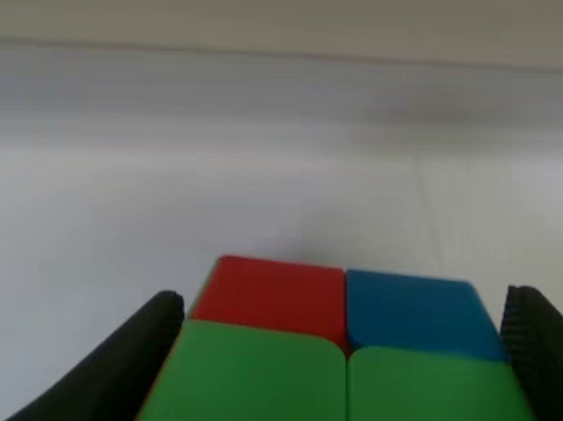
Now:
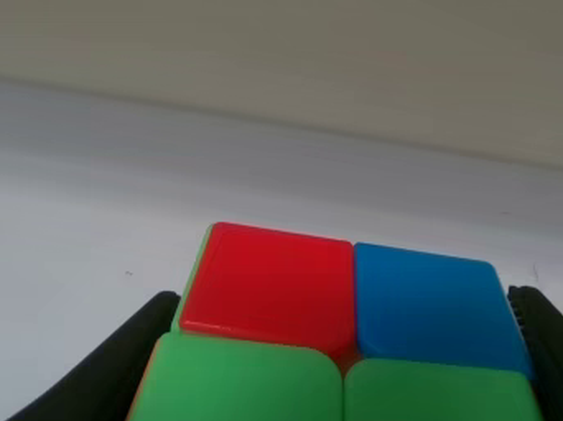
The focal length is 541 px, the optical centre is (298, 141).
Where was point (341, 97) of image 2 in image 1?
[280, 28]
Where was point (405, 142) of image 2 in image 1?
[331, 52]
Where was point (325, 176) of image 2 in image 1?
[275, 94]
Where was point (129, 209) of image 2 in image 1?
[142, 149]
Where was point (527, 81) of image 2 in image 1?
[420, 5]
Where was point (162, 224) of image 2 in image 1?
[169, 157]
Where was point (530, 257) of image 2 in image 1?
[420, 139]
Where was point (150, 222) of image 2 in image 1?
[161, 157]
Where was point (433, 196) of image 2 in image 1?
[354, 98]
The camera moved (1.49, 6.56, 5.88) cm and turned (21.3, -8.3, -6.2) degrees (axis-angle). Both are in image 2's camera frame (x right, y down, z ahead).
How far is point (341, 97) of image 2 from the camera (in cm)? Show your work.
Match in image 1: (280, 28)
Lens distortion: small
With the camera's turn undone = (280, 28) rotated by (-21.3, 8.3, 6.2) degrees = (361, 234)
Parallax in y = 234 - 97 = 137 px
Pixels from centre = 234 - 141 = 93 px
Depth = (focal length * move down - pixels from centre * move ahead) / parallax = (541 * 6.56 - 93 * 5.88) / 137 = (3548.96 - 546.84) / 137 = 3002.12 / 137 = 21.9 cm
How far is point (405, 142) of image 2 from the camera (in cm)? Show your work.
Match in image 1: (331, 52)
Lens distortion: small
With the camera's turn undone = (331, 52) rotated by (-21.3, 8.3, 6.2) degrees = (411, 265)
Parallax in y = 265 - 142 = 123 px
Pixels from centre = 265 - 141 = 124 px
Depth = (focal length * move down - pixels from centre * move ahead) / parallax = (541 * 6.56 - 124 * 5.88) / 123 = (3548.96 - 729.12) / 123 = 2819.84 / 123 = 22.9 cm
